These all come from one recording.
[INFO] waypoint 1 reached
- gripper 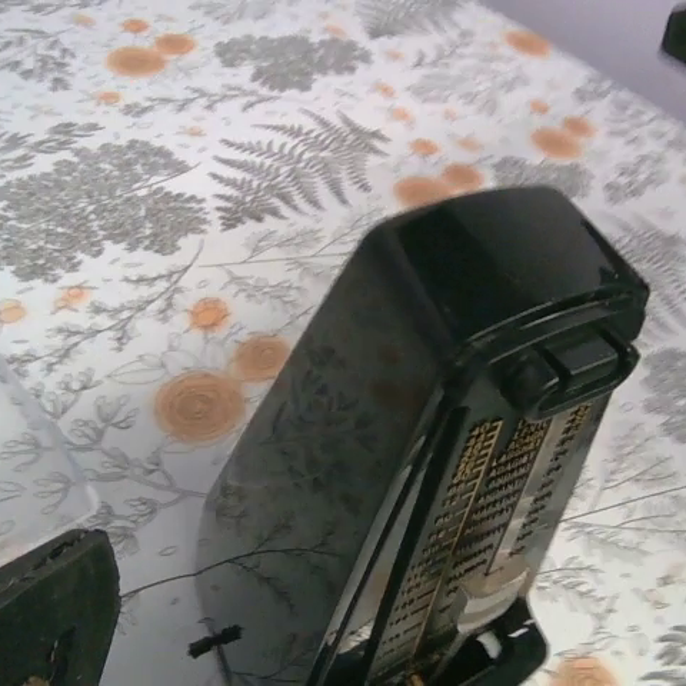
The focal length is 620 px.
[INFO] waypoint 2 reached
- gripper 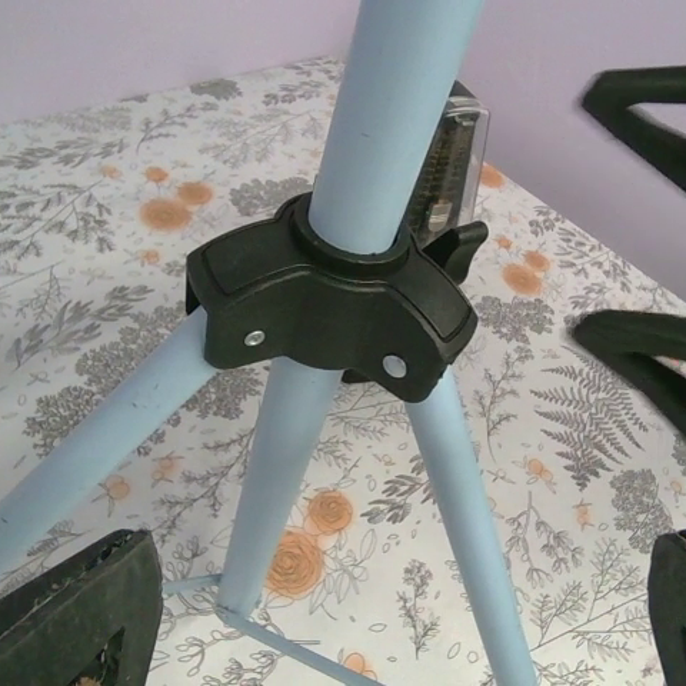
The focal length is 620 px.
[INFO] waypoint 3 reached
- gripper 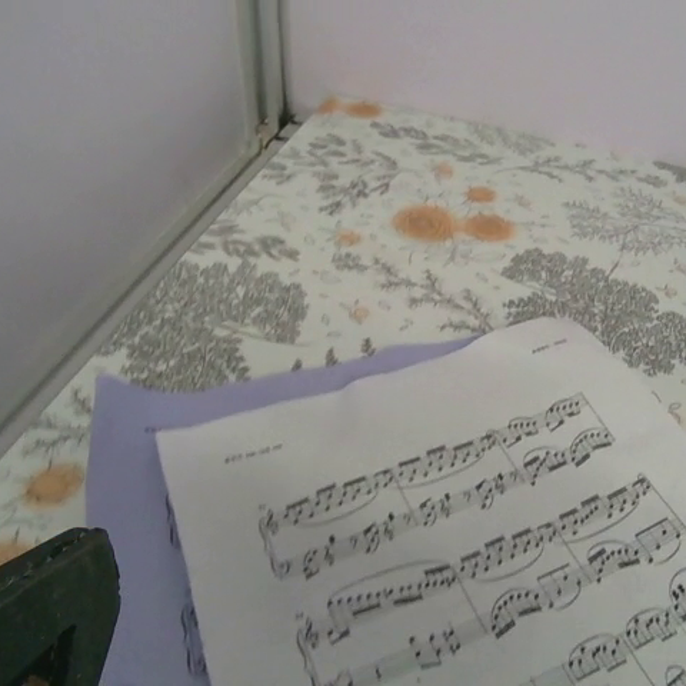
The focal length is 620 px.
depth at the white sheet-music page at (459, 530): 25 cm
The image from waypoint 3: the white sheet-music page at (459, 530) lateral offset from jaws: right 2 cm
